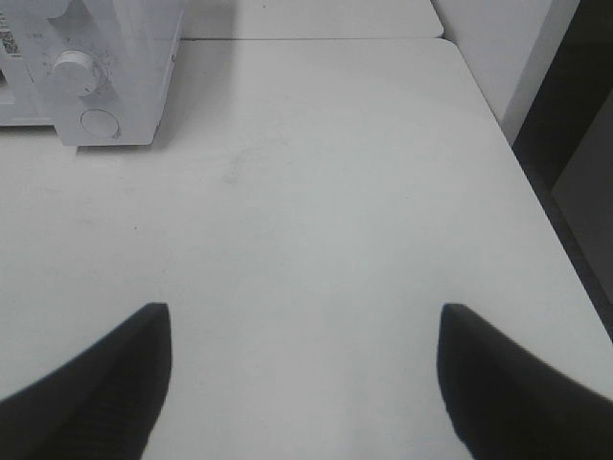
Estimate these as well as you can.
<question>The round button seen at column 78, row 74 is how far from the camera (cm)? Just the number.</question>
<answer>42.5</answer>
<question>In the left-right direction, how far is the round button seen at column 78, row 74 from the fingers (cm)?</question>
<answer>19.4 left</answer>
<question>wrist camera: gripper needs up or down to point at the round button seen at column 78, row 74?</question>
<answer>up</answer>
